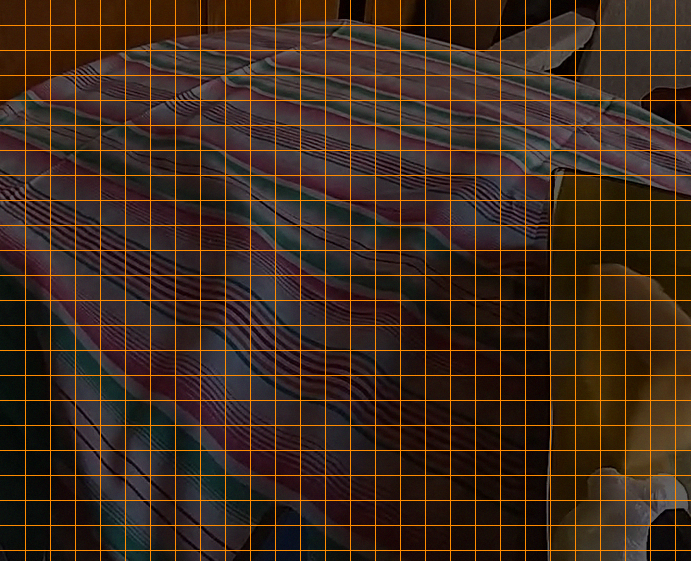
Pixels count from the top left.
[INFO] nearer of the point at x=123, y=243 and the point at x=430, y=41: the point at x=123, y=243
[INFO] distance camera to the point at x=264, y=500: 7.9 inches
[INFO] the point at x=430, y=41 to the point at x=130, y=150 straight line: 14.2 inches
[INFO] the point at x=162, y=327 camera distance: 10.8 inches
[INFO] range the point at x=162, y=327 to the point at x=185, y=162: 6.3 inches
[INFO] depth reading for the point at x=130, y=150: 16.6 inches
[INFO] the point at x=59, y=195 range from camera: 14.9 inches
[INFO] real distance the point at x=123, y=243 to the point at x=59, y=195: 4.1 inches
